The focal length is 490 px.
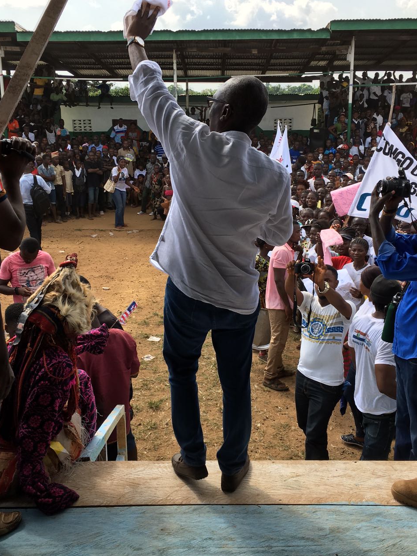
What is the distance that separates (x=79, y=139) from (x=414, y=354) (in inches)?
651

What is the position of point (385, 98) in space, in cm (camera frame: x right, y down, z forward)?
(621, -633, 1682)

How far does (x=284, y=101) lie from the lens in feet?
65.2

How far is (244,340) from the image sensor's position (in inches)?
77.4

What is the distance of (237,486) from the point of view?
2.11 metres

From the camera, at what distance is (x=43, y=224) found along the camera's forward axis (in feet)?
46.3

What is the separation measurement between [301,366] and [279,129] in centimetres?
593

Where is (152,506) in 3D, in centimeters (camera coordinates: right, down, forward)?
(-23, 93, 202)

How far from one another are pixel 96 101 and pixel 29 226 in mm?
11609

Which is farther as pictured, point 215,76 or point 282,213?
point 215,76

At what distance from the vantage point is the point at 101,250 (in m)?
11.6

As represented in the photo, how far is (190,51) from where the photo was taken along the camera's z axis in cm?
1503

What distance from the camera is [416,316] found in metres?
2.53

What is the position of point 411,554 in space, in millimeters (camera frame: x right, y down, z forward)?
(735, 998, 1792)

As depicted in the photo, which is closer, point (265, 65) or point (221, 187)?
point (221, 187)

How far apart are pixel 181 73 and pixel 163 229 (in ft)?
59.7

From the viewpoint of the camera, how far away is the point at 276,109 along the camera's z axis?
1988cm

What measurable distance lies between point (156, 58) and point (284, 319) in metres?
13.4

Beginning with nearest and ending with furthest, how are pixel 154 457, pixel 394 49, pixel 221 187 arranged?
pixel 221 187 → pixel 154 457 → pixel 394 49

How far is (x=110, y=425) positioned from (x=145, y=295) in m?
5.68

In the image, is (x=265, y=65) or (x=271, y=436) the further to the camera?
(x=265, y=65)

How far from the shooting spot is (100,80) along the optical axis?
1476cm

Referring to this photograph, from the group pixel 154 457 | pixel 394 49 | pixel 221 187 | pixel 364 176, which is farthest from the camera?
pixel 394 49
